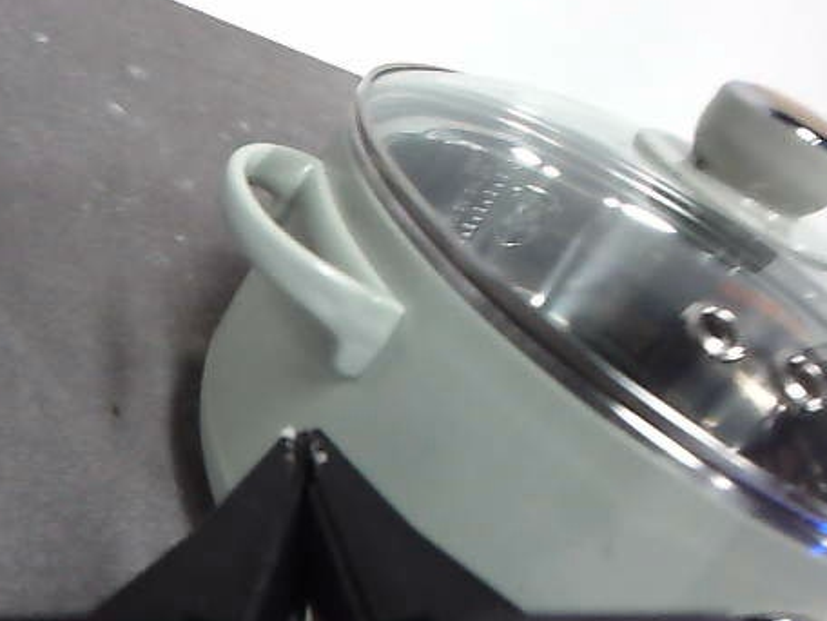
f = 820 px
the knob at [758, 140] lateral side vs the fingertips = right
the knob at [758, 140] up/down from approach axis (gripper frame) = up 2.9 cm
fingertips to the knob at [758, 140] along approach axis = 12.4 cm
the pot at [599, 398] left or right of hand = right
the pot camera range = 17.6 cm
